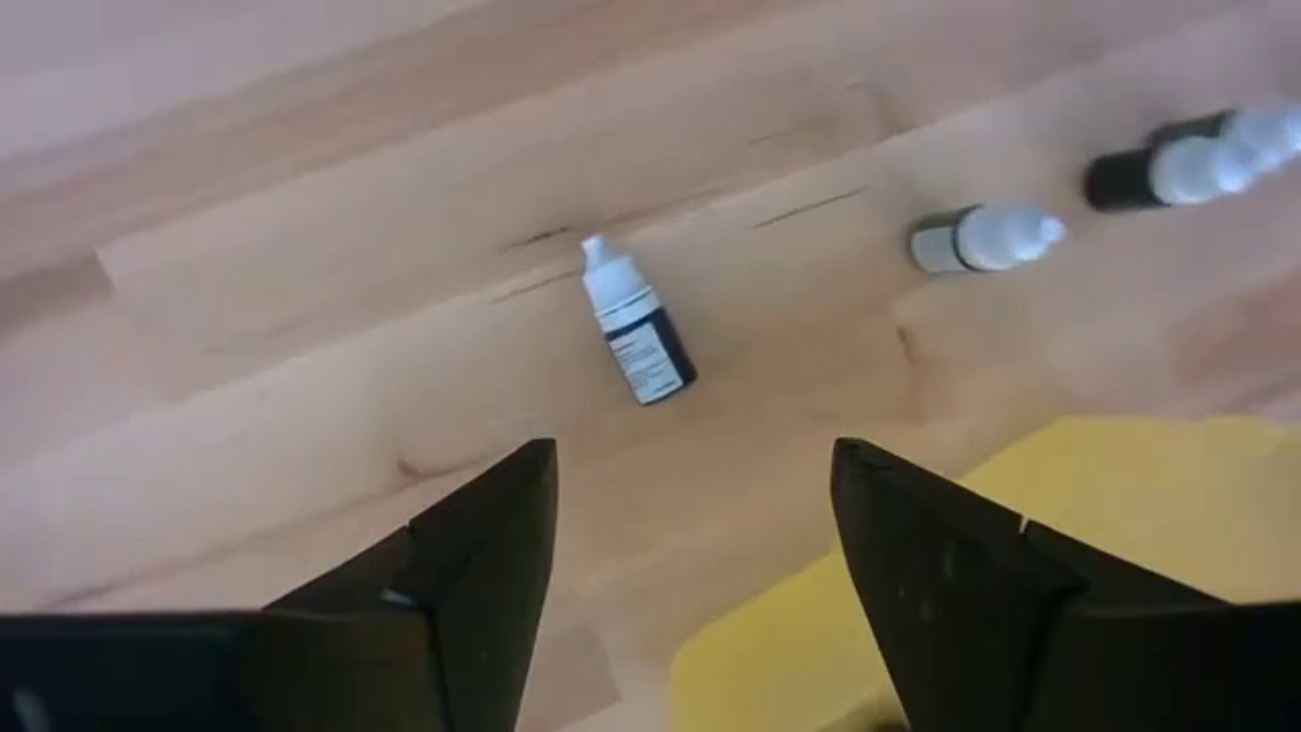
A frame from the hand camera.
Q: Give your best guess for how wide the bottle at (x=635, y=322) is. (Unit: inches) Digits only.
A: 0.7
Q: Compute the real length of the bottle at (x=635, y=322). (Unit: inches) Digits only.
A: 1.9
